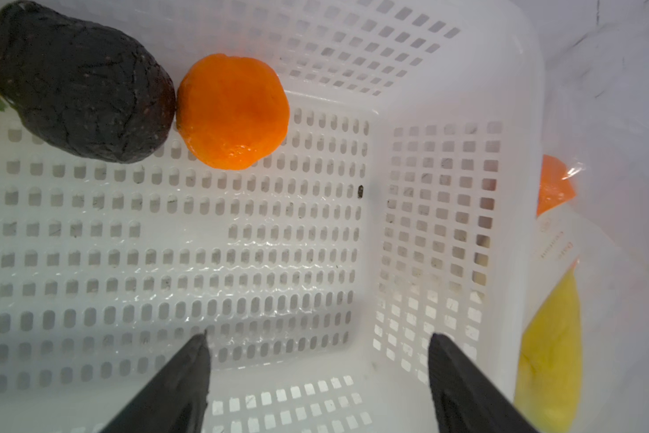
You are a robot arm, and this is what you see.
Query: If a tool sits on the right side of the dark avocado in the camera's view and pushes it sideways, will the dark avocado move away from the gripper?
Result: Yes
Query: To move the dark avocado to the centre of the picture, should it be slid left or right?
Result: Right
